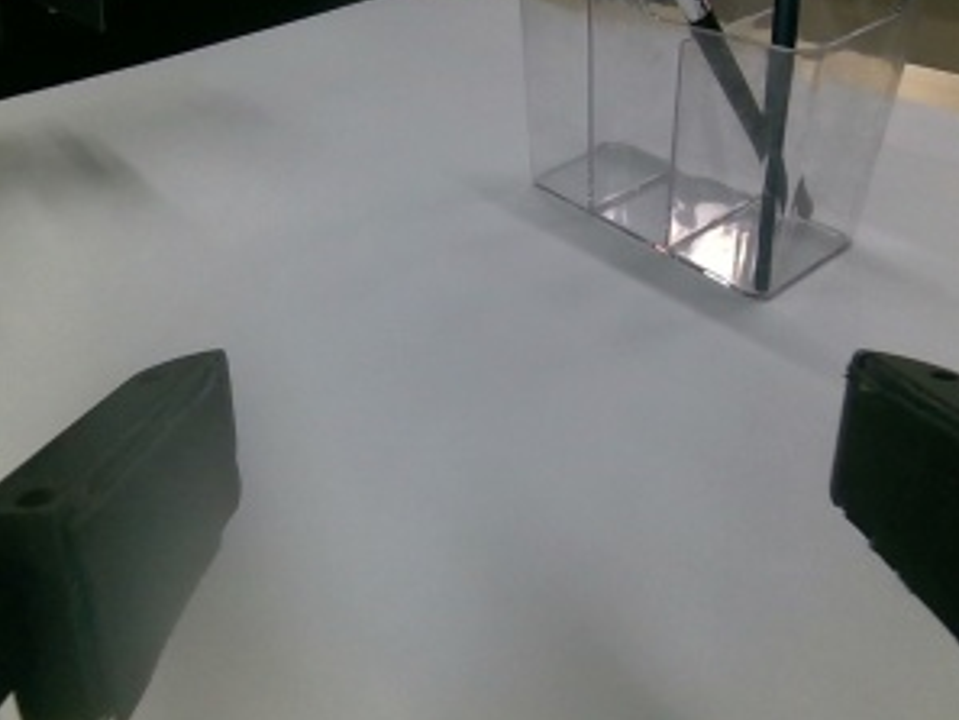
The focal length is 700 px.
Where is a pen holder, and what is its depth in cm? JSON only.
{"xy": [718, 111], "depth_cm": 21.5}
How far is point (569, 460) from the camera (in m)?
0.197
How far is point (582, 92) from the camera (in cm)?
26.3
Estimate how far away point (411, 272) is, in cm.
27.6
